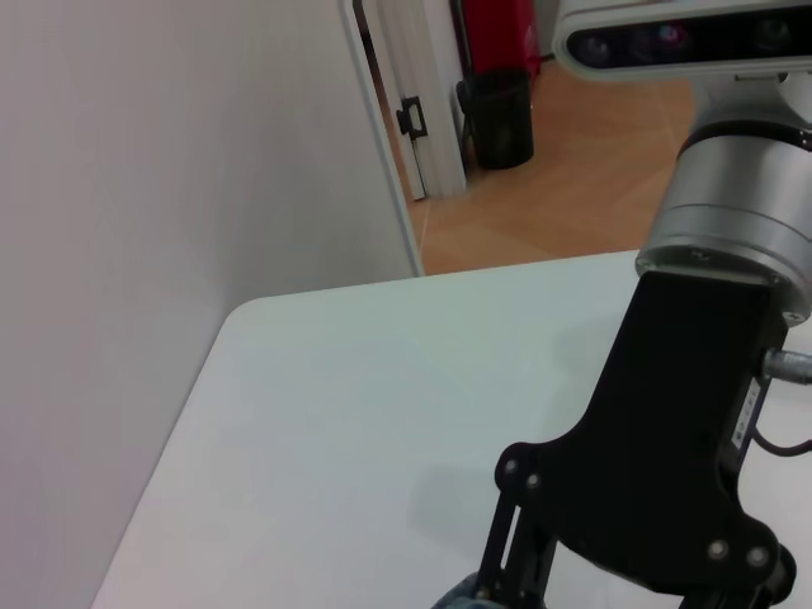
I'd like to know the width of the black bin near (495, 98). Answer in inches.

6.8 inches wide.

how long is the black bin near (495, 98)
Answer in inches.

It's about 11.1 inches long.

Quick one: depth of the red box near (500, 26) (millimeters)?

Approximately 2295 millimeters.

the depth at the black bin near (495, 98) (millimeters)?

Close to 2108 millimeters.

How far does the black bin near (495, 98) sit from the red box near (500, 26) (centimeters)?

Roughly 32.4 centimeters.

